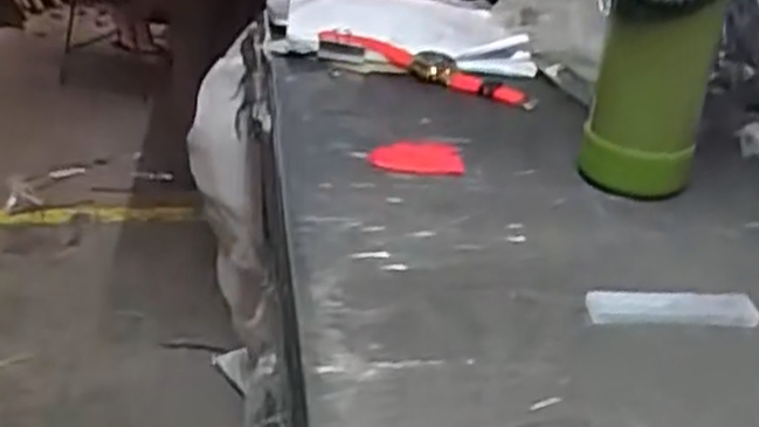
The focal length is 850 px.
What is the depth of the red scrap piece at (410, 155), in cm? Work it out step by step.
Opposite edges: (367, 157), (463, 160)
Actual size ≈ 8.0 cm
Apparent size = √((463 - 367)² + (160 - 157)²) = 96 px
Depth = focal length × actual size / apparent size = 850 × 8.0 / 96 = 70.8 cm
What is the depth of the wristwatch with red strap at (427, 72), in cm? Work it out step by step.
Opposite edges: (319, 32), (536, 102)
Actual size ≈ 23.9 cm
Apparent size = √((536 - 319)² + (102 - 32)²) = 228 px
Depth = focal length × actual size / apparent size = 850 × 23.9 / 228 = 89.1 cm
